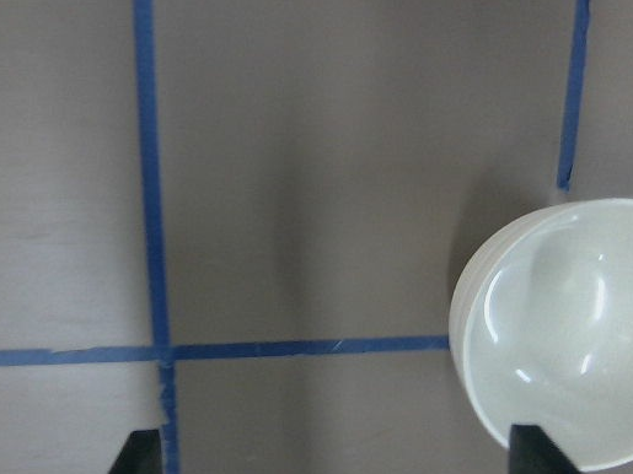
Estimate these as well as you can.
How far left/right must the TCP travel to sit in line with the bowl at (563, 324)? 17.0 cm to the right
How far should the end effector advance along its axis to be level with the bowl at (563, 324)? 21.2 cm
